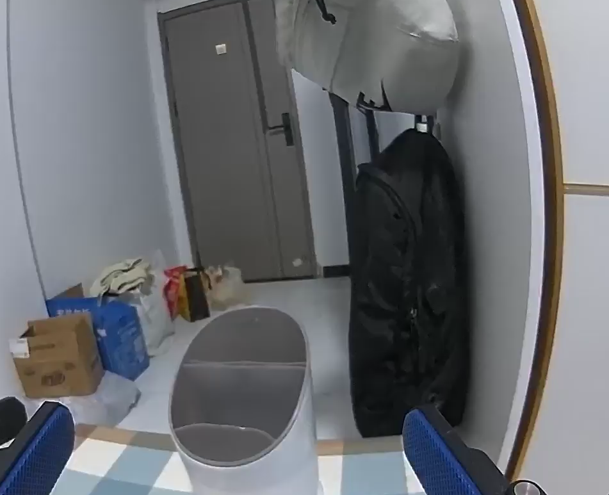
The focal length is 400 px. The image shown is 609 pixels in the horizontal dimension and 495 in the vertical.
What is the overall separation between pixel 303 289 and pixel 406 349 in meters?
1.922

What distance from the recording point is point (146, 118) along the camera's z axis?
7.518ft

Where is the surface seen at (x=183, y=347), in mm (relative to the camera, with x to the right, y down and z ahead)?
(-537, 445, 1667)

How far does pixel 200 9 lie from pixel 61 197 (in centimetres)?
173.6

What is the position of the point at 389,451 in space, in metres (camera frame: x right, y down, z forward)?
(0.094, 0.205, 0.364)

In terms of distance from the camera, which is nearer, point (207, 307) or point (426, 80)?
point (426, 80)

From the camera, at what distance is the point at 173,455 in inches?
14.76

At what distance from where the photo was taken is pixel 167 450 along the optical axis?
0.385 m

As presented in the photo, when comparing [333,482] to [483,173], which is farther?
[483,173]

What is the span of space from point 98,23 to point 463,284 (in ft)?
7.250

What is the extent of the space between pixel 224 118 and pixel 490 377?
2.409 meters

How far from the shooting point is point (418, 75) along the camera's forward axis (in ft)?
1.359

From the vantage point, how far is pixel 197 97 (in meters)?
2.463

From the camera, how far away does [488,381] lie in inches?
16.61

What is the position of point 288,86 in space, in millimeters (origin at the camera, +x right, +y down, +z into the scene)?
(-74, -1038, 2393)

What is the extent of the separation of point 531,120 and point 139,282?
4.836 feet

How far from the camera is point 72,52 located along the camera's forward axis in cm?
149.2

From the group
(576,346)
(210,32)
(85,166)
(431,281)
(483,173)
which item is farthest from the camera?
(210,32)

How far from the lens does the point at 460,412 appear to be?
0.510 metres

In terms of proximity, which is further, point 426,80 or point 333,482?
point 426,80

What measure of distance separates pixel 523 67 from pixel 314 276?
7.810ft

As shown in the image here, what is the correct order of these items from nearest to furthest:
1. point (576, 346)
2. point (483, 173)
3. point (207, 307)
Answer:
1. point (576, 346)
2. point (483, 173)
3. point (207, 307)

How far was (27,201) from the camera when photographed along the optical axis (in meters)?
1.195
